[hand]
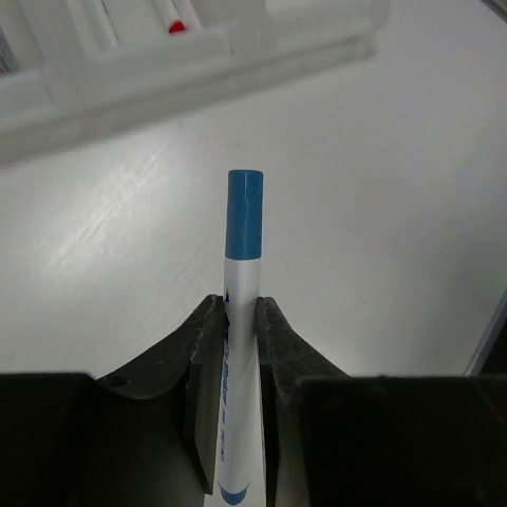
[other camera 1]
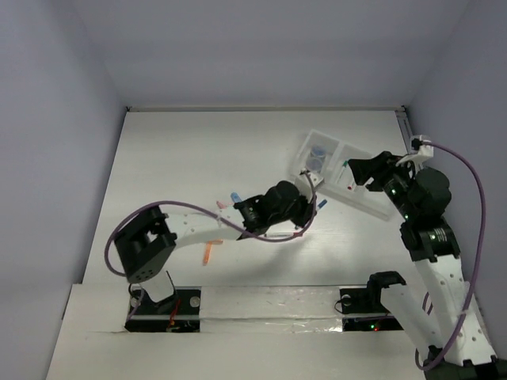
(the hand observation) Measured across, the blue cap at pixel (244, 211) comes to 1.1 cm.
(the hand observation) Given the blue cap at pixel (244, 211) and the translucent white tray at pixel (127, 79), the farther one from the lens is the translucent white tray.
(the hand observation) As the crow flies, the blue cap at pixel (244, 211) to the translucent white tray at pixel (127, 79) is 16.5 cm.
